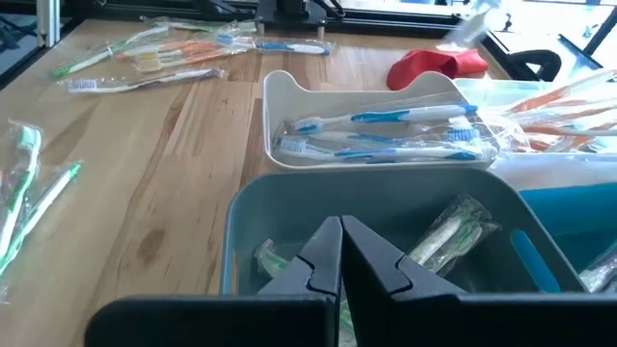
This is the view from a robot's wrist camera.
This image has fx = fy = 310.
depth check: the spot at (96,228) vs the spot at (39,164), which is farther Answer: the spot at (39,164)
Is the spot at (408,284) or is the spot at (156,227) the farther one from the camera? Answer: the spot at (156,227)
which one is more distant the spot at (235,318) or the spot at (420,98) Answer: the spot at (420,98)
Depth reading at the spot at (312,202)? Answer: 23.9 cm
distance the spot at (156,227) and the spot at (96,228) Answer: 5.0 cm
